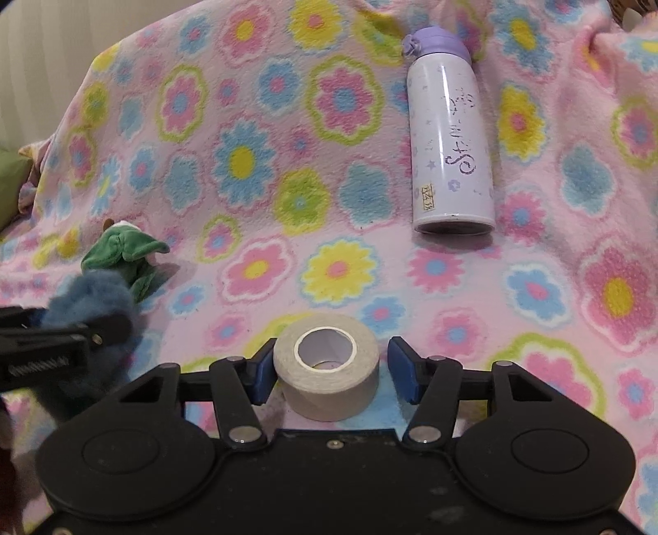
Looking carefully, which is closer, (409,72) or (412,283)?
(412,283)

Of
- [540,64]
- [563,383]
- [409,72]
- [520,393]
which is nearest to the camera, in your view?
[520,393]

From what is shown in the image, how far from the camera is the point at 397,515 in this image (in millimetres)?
36

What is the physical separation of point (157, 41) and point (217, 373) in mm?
352

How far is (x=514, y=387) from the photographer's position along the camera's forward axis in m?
0.08

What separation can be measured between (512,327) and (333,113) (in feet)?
0.70

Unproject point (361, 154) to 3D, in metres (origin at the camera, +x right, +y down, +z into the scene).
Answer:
(0.020, -0.099, 0.244)

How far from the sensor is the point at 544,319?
143 mm

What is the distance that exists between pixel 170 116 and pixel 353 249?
23.0 centimetres

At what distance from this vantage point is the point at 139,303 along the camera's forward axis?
0.22m

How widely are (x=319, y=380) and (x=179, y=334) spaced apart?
0.13m

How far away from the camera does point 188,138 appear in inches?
9.97

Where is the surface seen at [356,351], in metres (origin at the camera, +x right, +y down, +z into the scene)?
(0.007, 0.031, 0.120)

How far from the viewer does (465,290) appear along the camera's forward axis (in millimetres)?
178

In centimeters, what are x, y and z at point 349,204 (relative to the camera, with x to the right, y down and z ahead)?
(1.0, -5.6, 25.4)

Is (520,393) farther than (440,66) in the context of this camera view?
No

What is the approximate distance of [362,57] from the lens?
0.22 metres

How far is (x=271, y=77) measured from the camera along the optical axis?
23.1 centimetres

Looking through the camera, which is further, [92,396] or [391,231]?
[391,231]

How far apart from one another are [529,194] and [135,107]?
1.288ft

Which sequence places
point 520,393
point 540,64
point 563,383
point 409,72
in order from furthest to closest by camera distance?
point 409,72, point 540,64, point 563,383, point 520,393

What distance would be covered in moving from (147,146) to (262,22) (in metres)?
0.17

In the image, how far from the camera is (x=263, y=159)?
252mm
